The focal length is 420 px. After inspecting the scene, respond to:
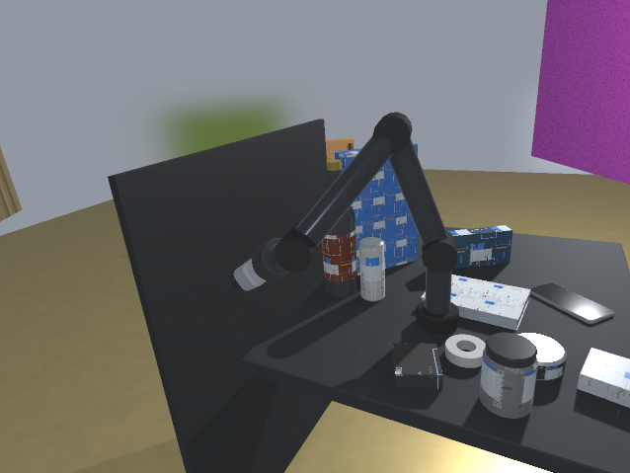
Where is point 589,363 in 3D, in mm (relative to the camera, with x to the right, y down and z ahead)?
(417, 194, 637)

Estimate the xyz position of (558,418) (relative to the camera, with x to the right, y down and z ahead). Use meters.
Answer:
(0.338, 0.253, 0.582)

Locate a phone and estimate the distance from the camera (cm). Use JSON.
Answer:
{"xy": [572, 303], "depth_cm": 82.9}

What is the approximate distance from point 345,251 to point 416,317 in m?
0.20

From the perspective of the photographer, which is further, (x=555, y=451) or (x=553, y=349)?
(x=553, y=349)

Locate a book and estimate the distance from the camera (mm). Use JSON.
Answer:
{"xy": [489, 301], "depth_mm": 832}

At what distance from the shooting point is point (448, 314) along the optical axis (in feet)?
2.56

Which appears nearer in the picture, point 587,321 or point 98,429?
point 587,321

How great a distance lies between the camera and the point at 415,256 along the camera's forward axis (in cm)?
107.9

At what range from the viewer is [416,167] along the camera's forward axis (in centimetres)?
70.1

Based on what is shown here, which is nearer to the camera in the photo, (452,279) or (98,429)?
(452,279)

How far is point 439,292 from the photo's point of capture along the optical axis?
30.23 inches

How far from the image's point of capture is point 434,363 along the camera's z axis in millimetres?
667

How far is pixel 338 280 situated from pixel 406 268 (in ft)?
0.72

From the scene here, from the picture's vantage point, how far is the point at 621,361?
2.083 feet

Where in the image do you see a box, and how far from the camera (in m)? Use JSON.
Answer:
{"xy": [483, 246], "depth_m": 1.010}

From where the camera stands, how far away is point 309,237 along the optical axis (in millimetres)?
664

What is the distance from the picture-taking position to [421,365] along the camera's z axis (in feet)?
2.18

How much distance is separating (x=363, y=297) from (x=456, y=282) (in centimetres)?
20.5

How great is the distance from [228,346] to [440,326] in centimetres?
54.9
